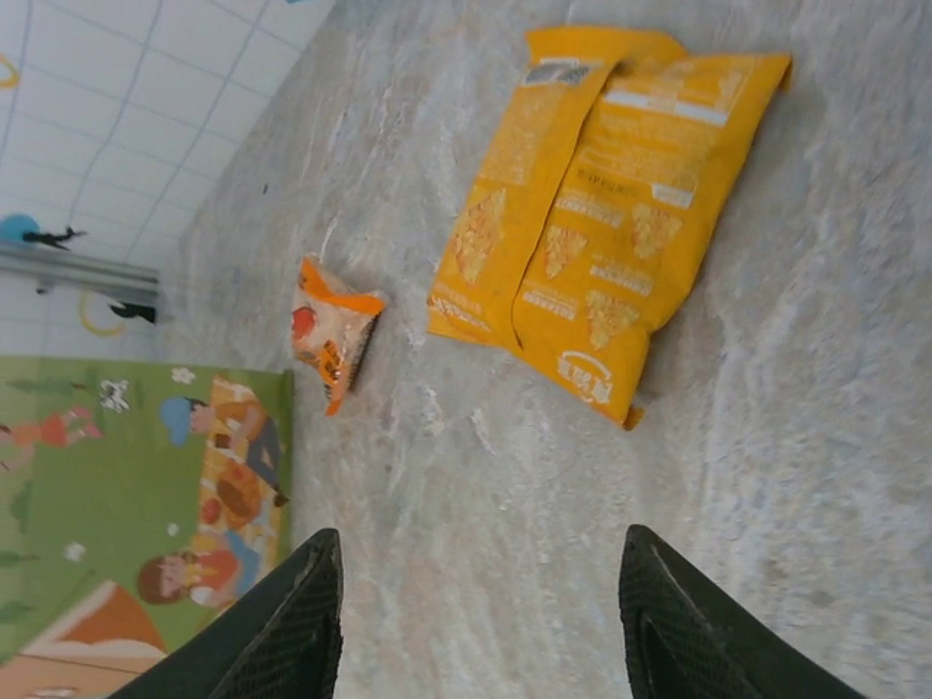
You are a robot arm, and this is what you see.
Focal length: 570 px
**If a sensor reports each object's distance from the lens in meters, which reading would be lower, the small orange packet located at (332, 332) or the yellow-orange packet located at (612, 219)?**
the yellow-orange packet

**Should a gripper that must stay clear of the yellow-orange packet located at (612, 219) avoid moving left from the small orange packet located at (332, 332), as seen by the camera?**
no

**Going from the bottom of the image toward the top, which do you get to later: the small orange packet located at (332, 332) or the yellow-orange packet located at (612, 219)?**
the yellow-orange packet

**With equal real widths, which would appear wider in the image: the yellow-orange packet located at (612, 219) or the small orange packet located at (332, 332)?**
the yellow-orange packet

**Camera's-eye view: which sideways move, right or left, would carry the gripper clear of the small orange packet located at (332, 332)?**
right

